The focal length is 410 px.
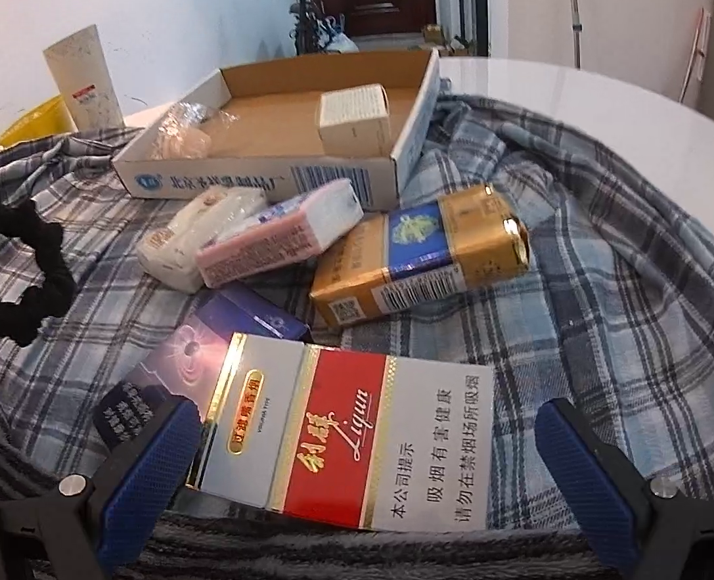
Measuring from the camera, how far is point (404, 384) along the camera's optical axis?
121 millimetres

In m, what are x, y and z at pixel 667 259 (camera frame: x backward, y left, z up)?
(-0.165, -0.161, 0.015)

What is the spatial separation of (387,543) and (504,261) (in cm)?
10.4

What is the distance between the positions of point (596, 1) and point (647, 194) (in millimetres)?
1462

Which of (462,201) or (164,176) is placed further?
(164,176)

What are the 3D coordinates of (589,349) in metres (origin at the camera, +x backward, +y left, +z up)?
(-0.148, -0.097, -0.025)

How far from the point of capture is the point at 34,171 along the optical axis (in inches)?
13.19

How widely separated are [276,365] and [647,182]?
0.715ft

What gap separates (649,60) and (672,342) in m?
1.692

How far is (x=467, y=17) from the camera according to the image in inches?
85.15

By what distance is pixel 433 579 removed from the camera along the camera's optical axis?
76 mm

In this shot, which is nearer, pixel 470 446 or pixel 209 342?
pixel 470 446

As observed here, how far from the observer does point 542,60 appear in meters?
1.215

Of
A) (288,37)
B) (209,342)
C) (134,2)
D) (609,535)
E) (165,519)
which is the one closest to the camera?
(609,535)

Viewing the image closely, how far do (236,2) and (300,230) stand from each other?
2.276 m

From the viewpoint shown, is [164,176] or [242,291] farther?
[164,176]

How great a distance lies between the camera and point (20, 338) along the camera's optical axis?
10.9 centimetres

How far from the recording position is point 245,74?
37.7cm

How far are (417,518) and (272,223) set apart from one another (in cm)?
12.4

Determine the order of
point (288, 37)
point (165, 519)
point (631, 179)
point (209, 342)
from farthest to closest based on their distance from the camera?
1. point (288, 37)
2. point (631, 179)
3. point (209, 342)
4. point (165, 519)

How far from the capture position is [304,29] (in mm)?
2055

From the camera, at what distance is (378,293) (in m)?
0.156

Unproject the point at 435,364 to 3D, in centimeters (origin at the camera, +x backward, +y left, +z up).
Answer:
(-12.4, -2.5, -2.4)
